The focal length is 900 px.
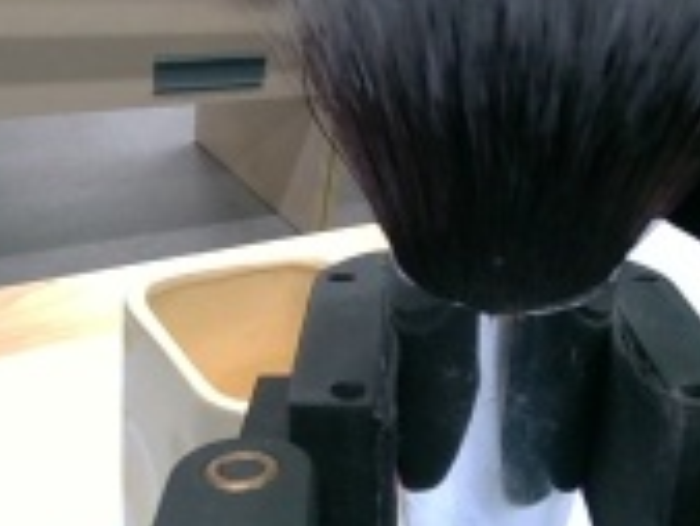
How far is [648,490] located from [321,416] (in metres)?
0.029

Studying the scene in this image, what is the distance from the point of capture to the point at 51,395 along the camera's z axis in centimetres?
41.2

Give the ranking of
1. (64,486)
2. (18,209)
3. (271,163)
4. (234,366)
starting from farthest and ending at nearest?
1. (271,163)
2. (18,209)
3. (64,486)
4. (234,366)

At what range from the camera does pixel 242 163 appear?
6.946 ft

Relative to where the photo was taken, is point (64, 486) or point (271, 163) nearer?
point (64, 486)

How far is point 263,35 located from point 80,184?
24.88 inches

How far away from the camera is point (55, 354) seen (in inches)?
17.34

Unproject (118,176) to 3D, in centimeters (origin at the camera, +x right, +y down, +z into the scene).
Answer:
(-52.4, -19.7, 207.7)

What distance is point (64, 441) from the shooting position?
38.8cm

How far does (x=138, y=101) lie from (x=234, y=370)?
1312 mm

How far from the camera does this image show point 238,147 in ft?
6.928

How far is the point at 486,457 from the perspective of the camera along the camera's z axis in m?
0.092

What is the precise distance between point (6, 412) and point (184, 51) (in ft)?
4.083

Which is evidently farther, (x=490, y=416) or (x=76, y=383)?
(x=76, y=383)

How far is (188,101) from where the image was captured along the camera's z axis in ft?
5.311

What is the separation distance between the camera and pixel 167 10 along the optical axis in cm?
150.3

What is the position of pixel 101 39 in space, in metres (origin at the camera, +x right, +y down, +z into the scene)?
(-0.398, -0.360, 1.475)

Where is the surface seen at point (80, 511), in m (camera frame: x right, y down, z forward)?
(-0.104, 0.097, 0.353)

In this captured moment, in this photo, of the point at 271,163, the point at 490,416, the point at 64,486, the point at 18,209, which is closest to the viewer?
the point at 490,416

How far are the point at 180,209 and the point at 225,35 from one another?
50.0 cm

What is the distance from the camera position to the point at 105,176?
81.42 inches

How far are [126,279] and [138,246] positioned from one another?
1.291m

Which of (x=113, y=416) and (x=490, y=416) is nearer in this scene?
(x=490, y=416)
